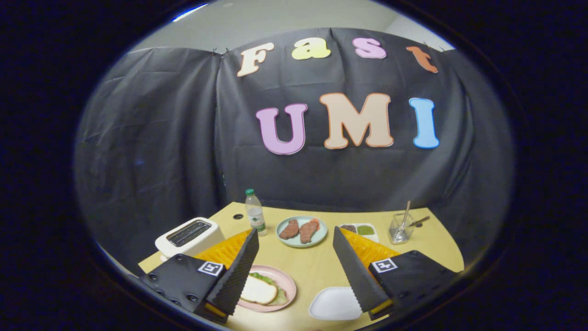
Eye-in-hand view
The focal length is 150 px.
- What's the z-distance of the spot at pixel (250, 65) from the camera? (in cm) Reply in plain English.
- The camera is 77.6cm from the spot at pixel (250, 65).
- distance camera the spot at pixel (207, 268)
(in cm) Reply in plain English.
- The spot at pixel (207, 268) sits about 5.6cm away.
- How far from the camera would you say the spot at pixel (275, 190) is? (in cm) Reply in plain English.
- I'd estimate 90.9cm.
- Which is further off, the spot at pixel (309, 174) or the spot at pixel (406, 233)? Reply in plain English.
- I'd go with the spot at pixel (309, 174).
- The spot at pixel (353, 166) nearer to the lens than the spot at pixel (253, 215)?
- no
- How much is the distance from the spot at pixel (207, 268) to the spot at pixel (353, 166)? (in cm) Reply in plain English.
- The distance is about 75.7cm.
